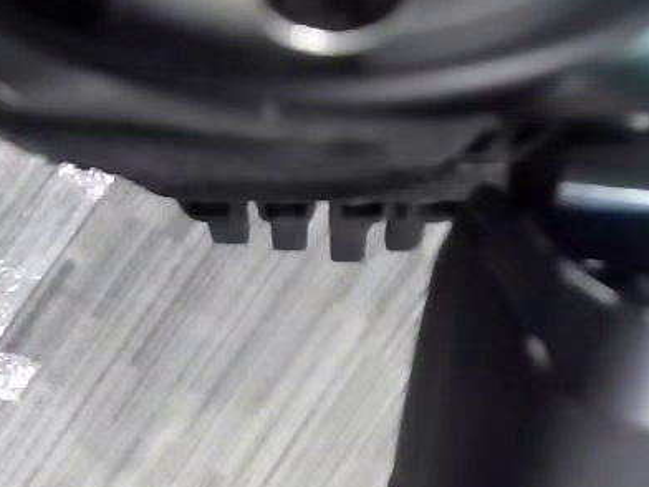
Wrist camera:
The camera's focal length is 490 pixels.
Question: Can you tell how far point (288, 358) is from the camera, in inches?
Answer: Depth: 28.3 in.

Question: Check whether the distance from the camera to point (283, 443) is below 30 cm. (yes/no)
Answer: No.

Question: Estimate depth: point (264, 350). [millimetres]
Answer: 702 mm or so.

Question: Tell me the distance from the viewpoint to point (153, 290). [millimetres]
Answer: Around 636 mm.

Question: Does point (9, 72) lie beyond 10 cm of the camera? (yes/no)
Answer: No.

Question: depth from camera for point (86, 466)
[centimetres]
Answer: 66.0 cm, roughly.

